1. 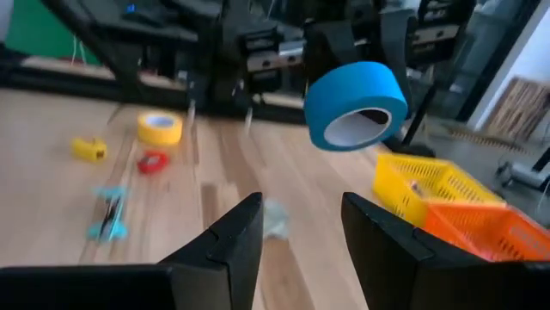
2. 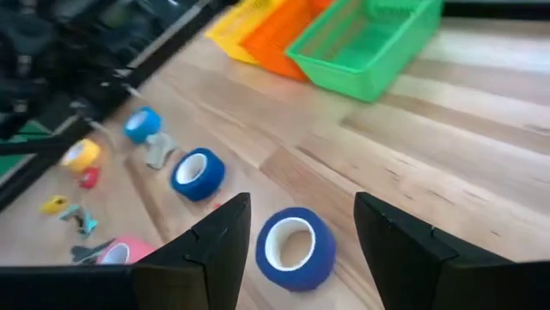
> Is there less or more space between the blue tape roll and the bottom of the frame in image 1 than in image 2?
more
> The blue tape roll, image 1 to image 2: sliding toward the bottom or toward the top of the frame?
toward the bottom
